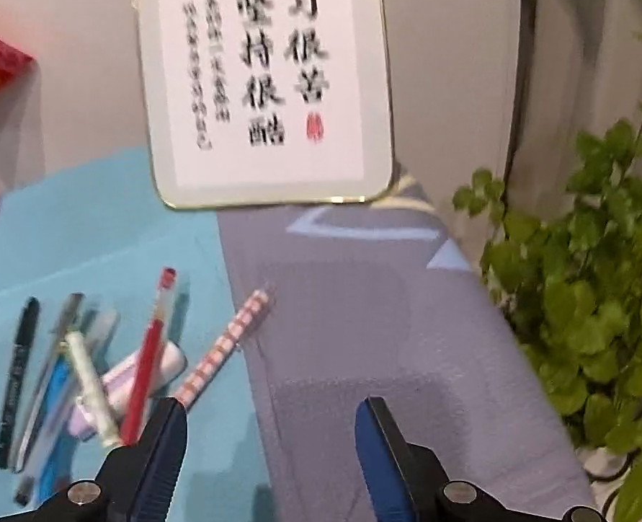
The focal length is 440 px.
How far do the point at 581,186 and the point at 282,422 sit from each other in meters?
0.413

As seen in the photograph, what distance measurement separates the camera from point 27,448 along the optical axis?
20.2 centimetres

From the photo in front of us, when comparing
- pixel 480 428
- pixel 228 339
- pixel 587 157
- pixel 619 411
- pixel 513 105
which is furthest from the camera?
pixel 513 105

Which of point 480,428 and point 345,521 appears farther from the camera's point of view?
point 480,428

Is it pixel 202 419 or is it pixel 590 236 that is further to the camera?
pixel 590 236

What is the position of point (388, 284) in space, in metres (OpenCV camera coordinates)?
(0.042, 0.014, 0.277)

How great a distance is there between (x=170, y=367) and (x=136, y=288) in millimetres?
88

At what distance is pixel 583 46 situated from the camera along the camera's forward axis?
0.605m

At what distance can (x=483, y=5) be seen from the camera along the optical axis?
0.611 meters

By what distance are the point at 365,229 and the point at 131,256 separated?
0.178 meters

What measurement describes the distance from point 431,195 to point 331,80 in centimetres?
59.7

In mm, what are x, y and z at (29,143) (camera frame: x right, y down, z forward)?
(-464, -202, 589)

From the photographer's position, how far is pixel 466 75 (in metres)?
0.698

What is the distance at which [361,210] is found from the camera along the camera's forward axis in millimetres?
331

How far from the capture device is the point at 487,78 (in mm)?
709

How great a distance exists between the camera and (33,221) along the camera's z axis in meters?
0.376

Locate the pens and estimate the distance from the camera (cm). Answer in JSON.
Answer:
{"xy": [91, 370], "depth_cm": 21.5}

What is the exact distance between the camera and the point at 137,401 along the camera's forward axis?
0.203 meters
